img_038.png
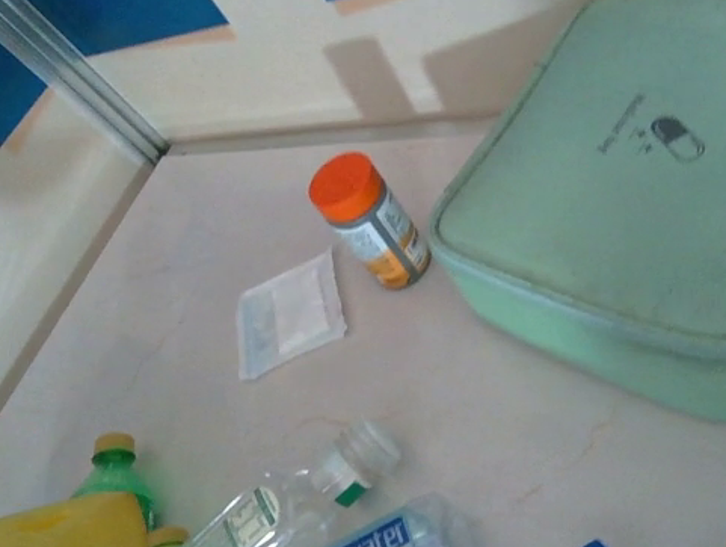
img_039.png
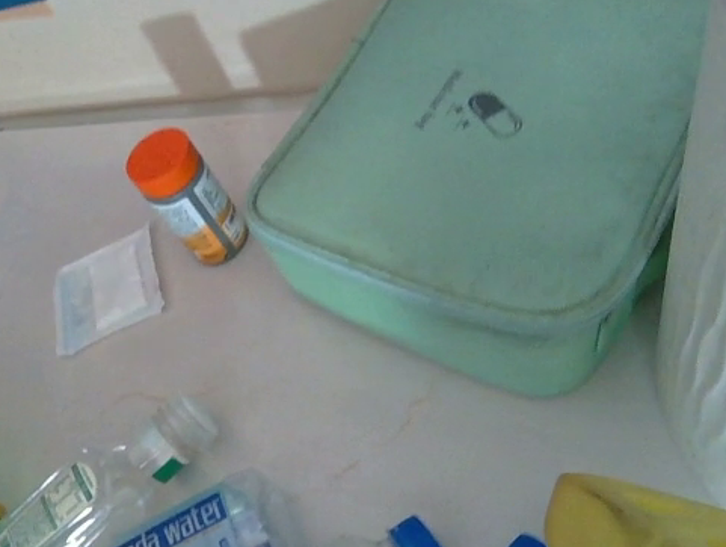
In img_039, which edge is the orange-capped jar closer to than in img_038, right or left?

left

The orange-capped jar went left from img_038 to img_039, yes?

yes

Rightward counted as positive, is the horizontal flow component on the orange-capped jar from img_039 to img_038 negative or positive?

positive

